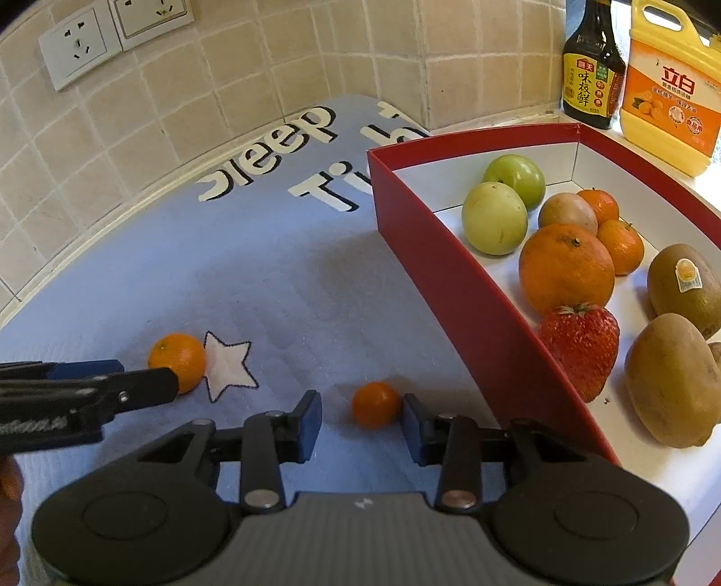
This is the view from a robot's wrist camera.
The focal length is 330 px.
Distance from camera: which is greater, the spot at pixel [502, 67] or the spot at pixel [174, 574]?
Answer:
the spot at pixel [502, 67]
How far from the camera would you say the spot at pixel [411, 135] is? Round it.
Answer:
28 centimetres
Relative to the camera, is the spot at pixel [532, 508] nearer than the spot at pixel [620, 176]? Write 1 for yes and 0 for no.
Answer:
1
So how far away from us is the spot at pixel [486, 98] in this picture? Round it.
Answer:
29 centimetres
